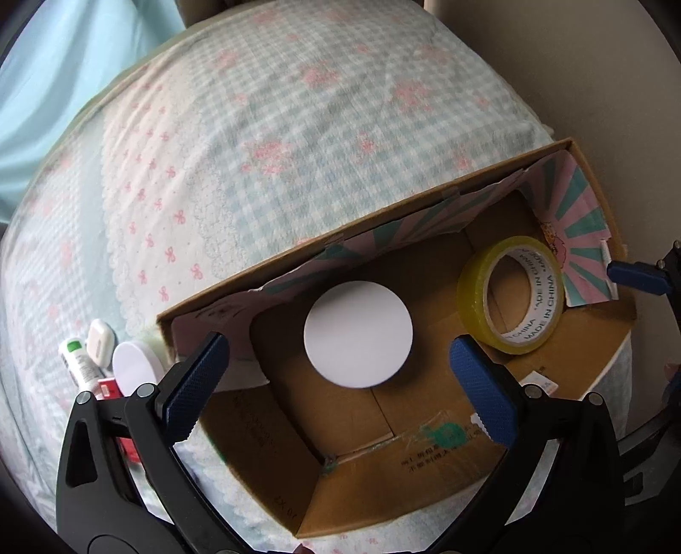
Not the length, the width: how wide is the white lid at x=358, y=331? Roughly is fine. Answer in a sentence.
The real width of the white lid at x=358, y=331 is roughly 7 centimetres.
What's the z-distance of the white lid at x=358, y=331 from the camera? Roughly is fine. Answer in a sentence.
The distance between the lens and the white lid at x=358, y=331 is 16 centimetres.
